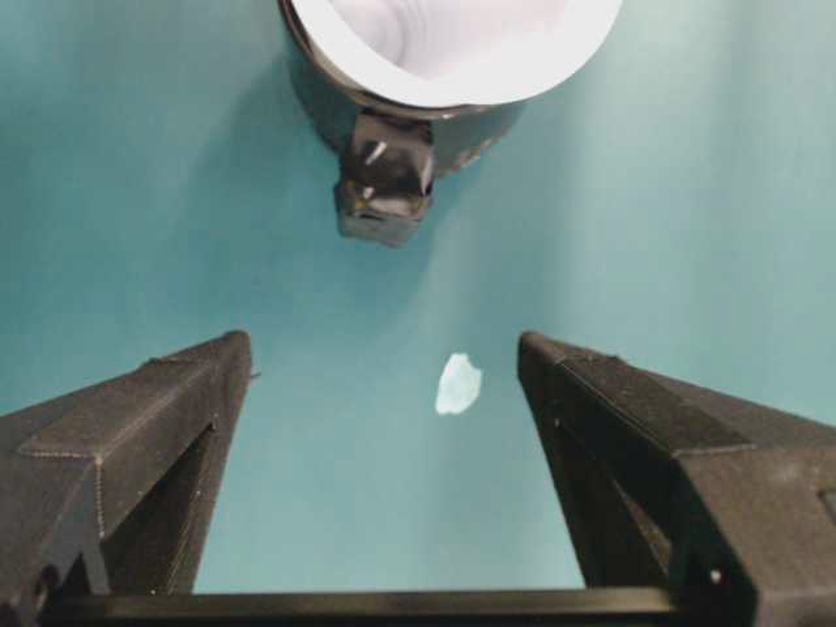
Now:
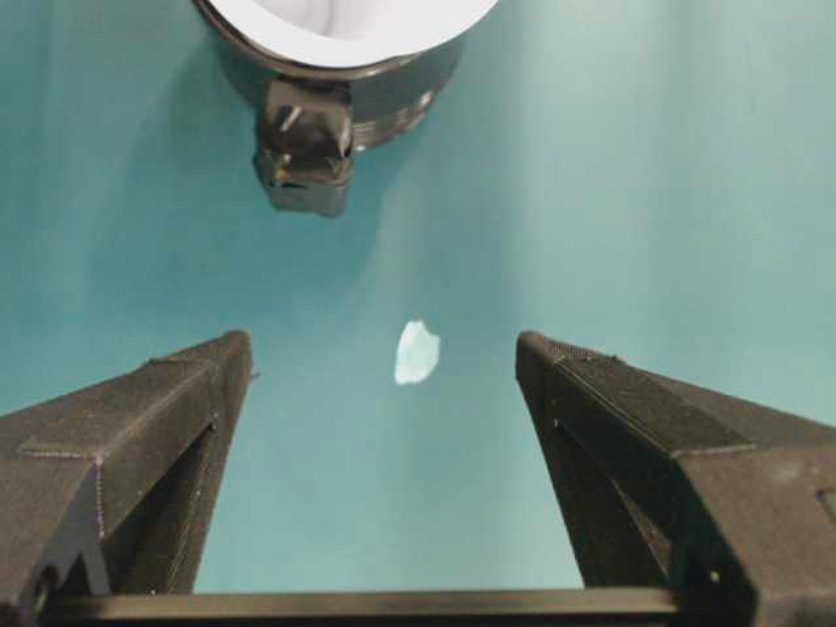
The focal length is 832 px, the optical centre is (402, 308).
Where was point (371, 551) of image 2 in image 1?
[398, 575]
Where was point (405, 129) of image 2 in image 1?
[460, 167]
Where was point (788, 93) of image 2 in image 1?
[832, 164]
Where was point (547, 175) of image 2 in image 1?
[597, 223]
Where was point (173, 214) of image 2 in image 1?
[232, 228]
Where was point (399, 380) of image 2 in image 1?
[438, 410]
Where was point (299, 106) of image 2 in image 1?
[385, 141]
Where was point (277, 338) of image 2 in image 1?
[324, 358]
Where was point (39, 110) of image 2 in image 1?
[110, 114]
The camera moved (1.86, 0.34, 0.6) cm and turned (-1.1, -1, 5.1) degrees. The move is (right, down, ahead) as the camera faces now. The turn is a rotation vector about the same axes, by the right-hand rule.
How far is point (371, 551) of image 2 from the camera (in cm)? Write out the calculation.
Match in image 1: (398, 575)
Lens distortion: small
With the camera's turn undone = (398, 575) rotated by (1.1, 1, -5.1) degrees = (435, 556)
Disparity in x = 435 − 371 = 64 px
Pixels from centre = 435 − 402 = 33 px
Depth = (focal length × move right − pixels from centre × move ahead) / disparity = (832 × 1.86 − 33 × 0.6) / 64 = (1547.52 − 19.8) / 64 = 1527.72 / 64 = 23.9 cm
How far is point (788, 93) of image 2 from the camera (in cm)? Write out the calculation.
Match in image 1: (832, 164)
Lens distortion: small
With the camera's turn undone = (832, 164) rotated by (1.1, 1, -5.1) degrees = (837, 107)
Disparity in x = 837 − 788 = 49 px
Pixels from centre = 837 − 402 = 435 px
Depth = (focal length × move right − pixels from centre × move ahead) / disparity = (832 × 1.86 − 435 × 0.6) / 49 = (1547.52 − 261) / 49 = 1286.52 / 49 = 26.3 cm
